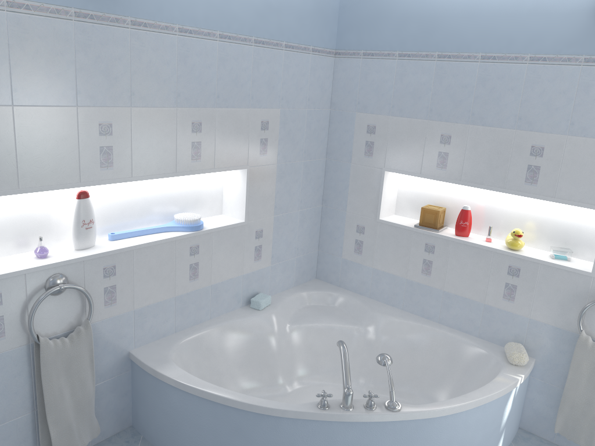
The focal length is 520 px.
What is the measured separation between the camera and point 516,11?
2634mm

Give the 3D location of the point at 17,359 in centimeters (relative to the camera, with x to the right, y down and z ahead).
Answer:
(-119, 58, 218)

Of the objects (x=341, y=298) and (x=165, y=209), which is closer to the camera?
(x=165, y=209)

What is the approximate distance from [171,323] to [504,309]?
1.86 meters

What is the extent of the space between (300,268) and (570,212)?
1715mm

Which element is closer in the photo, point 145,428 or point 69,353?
point 69,353

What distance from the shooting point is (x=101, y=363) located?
8.25 feet

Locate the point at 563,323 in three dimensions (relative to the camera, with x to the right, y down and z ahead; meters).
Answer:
(1.41, 0.53, 2.73)

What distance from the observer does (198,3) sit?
248cm

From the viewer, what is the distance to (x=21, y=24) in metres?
1.91

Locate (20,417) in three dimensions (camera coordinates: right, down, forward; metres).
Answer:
(-1.21, 0.85, 2.25)

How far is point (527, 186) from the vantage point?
8.96ft

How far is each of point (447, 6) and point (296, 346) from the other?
85.5 inches

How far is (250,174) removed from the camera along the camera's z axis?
302 cm

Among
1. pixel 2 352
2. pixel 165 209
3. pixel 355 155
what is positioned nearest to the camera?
pixel 2 352

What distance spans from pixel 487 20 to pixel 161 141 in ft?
5.95

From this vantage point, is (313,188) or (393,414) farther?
(313,188)

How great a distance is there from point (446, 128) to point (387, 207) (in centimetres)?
67

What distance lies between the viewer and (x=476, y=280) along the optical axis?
300 cm

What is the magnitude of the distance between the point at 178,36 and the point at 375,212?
164cm

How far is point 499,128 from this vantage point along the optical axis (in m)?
2.78

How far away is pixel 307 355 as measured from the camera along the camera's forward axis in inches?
127

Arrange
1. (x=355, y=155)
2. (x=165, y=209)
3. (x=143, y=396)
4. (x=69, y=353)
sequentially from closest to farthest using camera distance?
(x=69, y=353)
(x=143, y=396)
(x=165, y=209)
(x=355, y=155)
